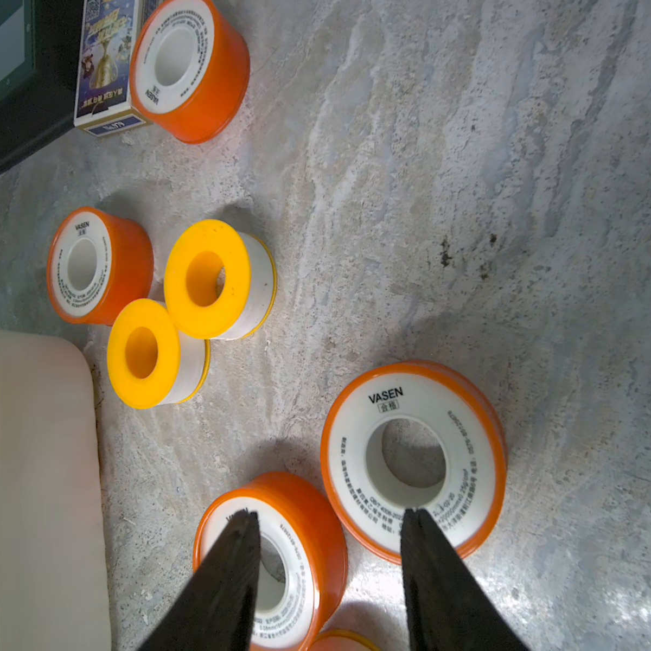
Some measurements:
- Compared with the yellow roll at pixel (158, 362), does the round orange spool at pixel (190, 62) have more room between it and the photo's top edge?
= no
- Treated as a south-up map, would the round orange spool lie to the north of the yellow roll?
= no
